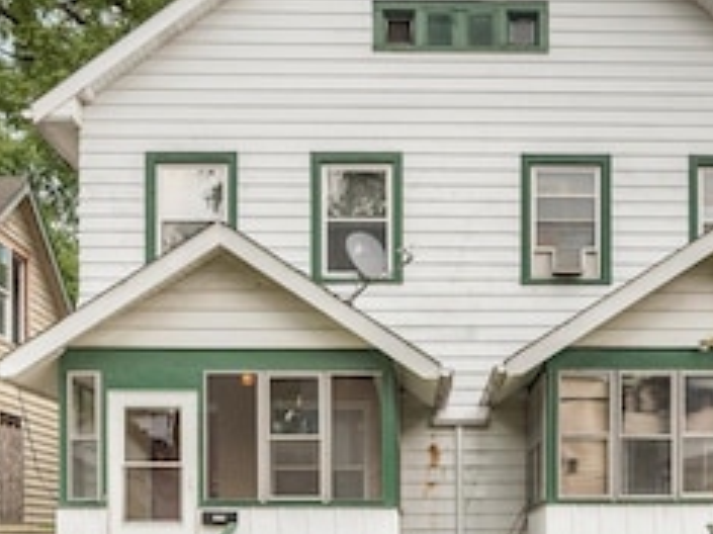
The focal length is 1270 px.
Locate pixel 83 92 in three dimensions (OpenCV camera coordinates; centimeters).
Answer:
(-333, -212, 1609)

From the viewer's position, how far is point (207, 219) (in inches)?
629

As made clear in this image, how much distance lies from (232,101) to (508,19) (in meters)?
3.64

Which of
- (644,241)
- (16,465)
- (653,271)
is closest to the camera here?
(653,271)

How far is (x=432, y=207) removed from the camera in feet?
52.3

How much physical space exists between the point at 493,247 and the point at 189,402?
4.41 meters

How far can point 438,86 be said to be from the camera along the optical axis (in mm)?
16129

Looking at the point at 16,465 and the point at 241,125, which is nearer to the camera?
the point at 241,125

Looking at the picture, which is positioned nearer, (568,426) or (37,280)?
(568,426)

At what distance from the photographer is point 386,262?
51.7 feet

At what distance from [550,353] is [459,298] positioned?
100 inches

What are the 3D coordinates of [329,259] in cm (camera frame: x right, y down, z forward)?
(-32, -9, 1594)

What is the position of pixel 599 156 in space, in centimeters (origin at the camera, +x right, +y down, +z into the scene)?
(307, -139, 1592)

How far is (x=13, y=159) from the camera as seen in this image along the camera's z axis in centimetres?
2787

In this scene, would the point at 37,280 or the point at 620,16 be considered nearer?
the point at 620,16

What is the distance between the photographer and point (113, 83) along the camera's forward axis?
16.3 metres

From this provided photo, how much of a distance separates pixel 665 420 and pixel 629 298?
1456 mm

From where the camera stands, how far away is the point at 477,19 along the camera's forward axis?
1623cm

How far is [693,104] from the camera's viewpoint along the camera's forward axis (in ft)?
52.5

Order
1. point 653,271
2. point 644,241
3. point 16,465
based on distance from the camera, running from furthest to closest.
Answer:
1. point 16,465
2. point 644,241
3. point 653,271

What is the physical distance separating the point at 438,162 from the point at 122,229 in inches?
158

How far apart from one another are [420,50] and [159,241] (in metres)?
4.04

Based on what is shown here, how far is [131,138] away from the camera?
16.2 meters
